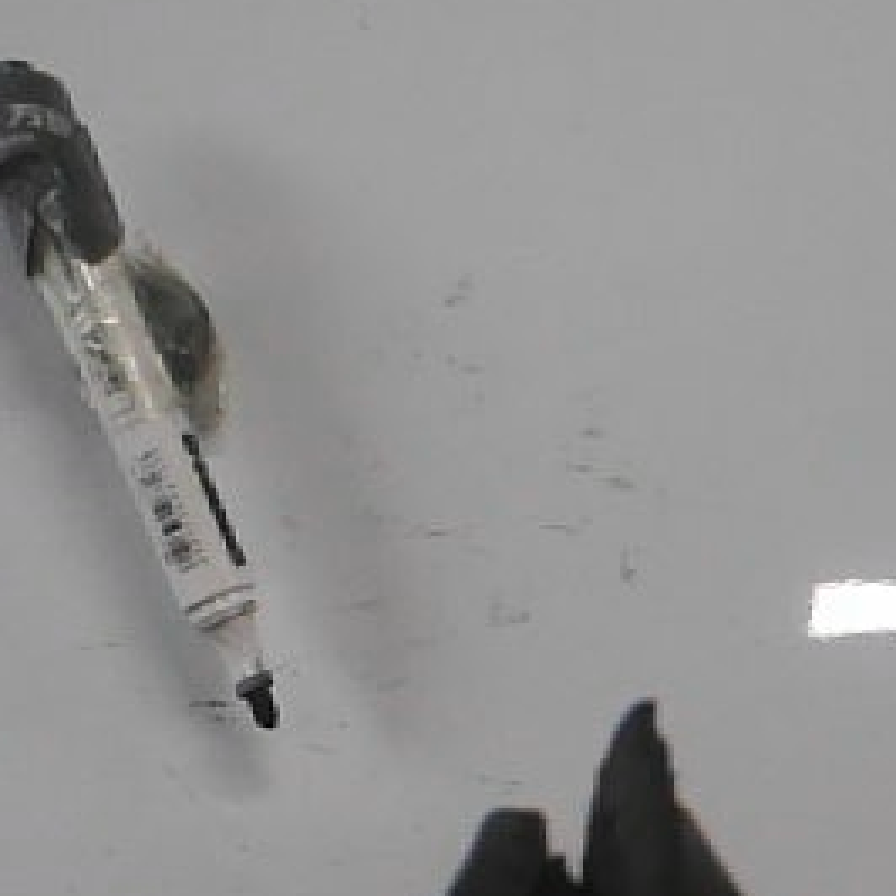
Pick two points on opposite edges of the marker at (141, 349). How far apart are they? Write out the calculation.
True span: about 11.4 cm
Endpoints: (9, 63), (258, 601)
Span in the image = sqrt((258 - 9)^2 + (601 - 63)^2) = 593 px
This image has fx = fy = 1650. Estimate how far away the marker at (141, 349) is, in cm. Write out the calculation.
Distance from the camera = focal length * true span / span in the image = 1650 * 11.4 / 593 = 31.7 cm
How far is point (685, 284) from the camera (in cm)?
33.6
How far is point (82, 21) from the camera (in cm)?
35.2
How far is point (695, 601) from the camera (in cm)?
32.9
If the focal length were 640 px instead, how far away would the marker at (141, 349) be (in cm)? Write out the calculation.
Distance from the camera = focal length * true span / span in the image = 640 * 11.4 / 593 = 12.3 cm
